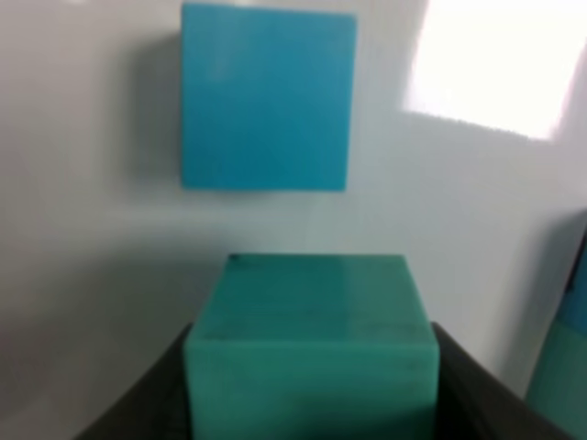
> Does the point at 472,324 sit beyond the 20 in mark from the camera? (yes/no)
Yes.
